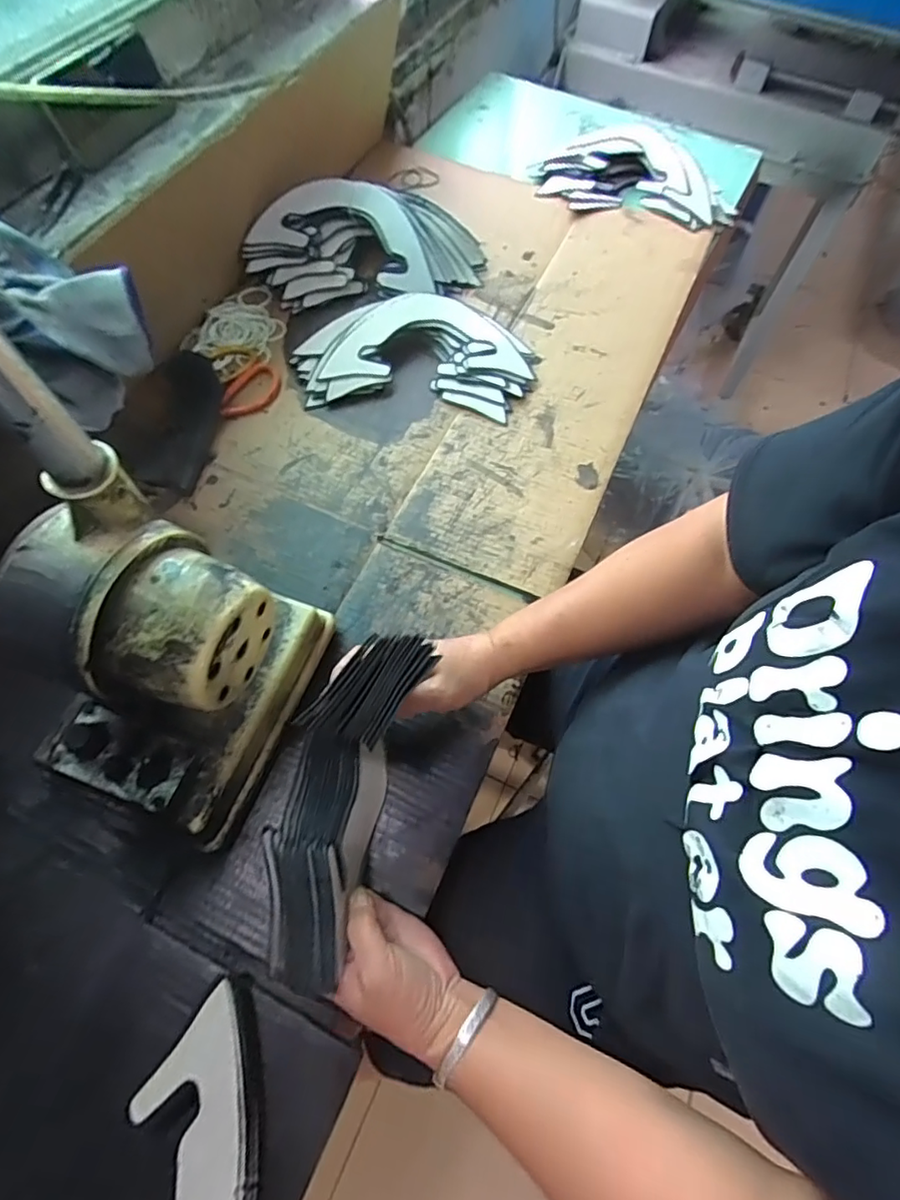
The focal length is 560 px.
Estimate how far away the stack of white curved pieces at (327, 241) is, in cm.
74.9
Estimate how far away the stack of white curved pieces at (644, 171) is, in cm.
87.5
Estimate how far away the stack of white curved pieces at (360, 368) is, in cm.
70.0
